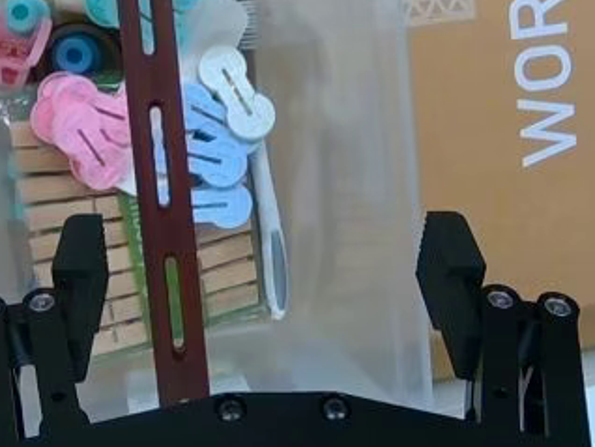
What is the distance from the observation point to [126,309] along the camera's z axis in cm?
39.5

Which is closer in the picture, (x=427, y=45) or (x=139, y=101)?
(x=139, y=101)

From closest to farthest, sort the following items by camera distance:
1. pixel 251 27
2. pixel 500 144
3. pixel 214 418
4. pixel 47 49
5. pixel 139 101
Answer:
pixel 214 418, pixel 139 101, pixel 47 49, pixel 251 27, pixel 500 144

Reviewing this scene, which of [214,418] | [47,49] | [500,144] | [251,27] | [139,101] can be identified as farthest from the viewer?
[500,144]

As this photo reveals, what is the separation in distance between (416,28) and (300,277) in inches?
6.45

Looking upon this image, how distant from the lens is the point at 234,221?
1.250 feet

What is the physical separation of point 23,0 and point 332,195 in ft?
0.68

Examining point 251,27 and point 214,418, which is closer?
point 214,418

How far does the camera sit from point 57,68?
354mm

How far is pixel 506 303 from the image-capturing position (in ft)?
0.53

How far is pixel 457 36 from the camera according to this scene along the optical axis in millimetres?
444

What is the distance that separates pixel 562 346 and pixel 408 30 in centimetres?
31.5

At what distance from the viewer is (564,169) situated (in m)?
0.48

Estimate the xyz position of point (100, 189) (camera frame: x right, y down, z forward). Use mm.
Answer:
(-99, -17, 361)

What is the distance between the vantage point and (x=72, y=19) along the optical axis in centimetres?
36.6

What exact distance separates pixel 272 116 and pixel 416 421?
26.2 cm

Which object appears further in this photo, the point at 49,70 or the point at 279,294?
the point at 279,294

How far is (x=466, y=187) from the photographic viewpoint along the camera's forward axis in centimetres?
46.5

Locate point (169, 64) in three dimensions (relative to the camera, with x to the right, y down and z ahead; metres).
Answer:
(-0.042, -0.052, 0.233)

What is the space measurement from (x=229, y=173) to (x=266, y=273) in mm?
84

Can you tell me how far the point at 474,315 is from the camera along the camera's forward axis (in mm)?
160

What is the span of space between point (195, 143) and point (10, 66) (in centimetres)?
10.3

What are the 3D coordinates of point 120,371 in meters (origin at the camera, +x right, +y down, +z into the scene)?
(-0.098, 0.082, 0.406)
